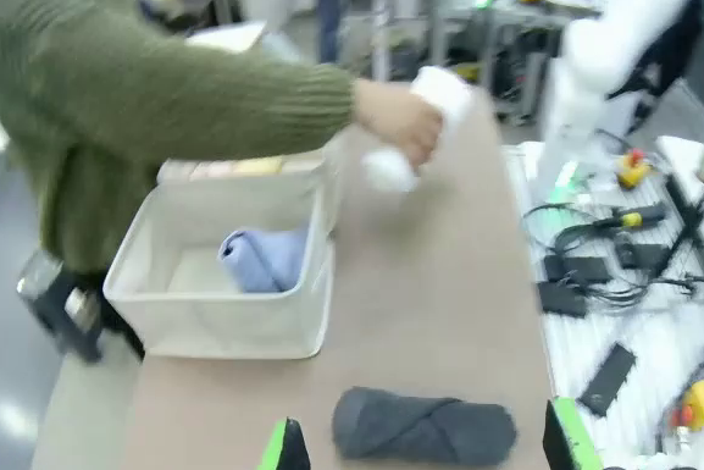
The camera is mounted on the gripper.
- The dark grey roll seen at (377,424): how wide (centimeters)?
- Just about 7.1 centimeters.
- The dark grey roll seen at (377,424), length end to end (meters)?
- 0.206 meters, roughly.
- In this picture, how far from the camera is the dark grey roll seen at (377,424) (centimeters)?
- Depth: 47.1 centimeters.
